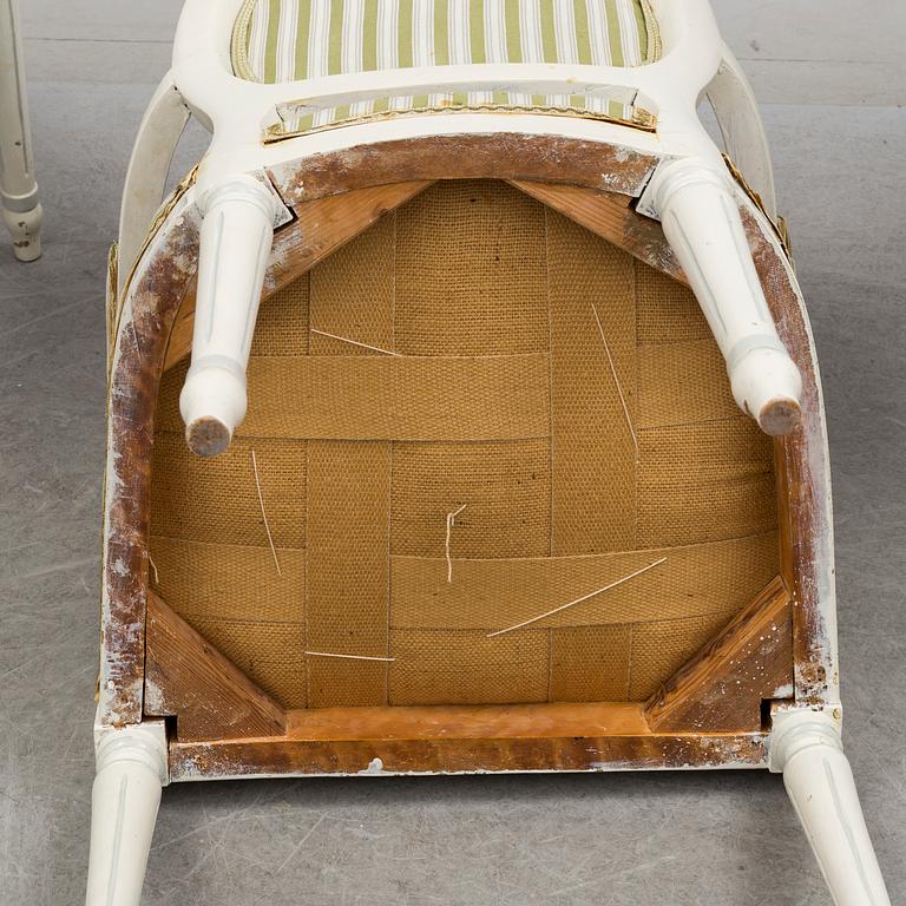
**Need to know if the white chair leg @ (227, 310) is further from the camera than the point at (415, 43). Yes or no?**
No.

**Guess how far the point at (186, 735) is from the lens. Measure in metres. Reply in plain English.**
The depth of the point at (186, 735) is 2.00 meters.

**Camera-to-point at (225, 374) range, in metres? Reply in plain English.**
Measured from the camera, the point at (225, 374) is 1.63 meters away.

**How far does the camera sit from the point at (302, 667), in metres? Reply in plain English.**
Relative to the camera, the point at (302, 667) sits at a depth of 2.03 meters.

**Can you measure the point at (415, 43) to the white chair leg @ (227, 310), in metres? Reply in plain English.**
As the crow flies, the point at (415, 43) to the white chair leg @ (227, 310) is 0.44 meters.

**For the log: distance between the point at (186, 735) and the point at (225, 374), in metres? Reply in plain English.**
Taking depth into account, the point at (186, 735) and the point at (225, 374) are 0.47 meters apart.

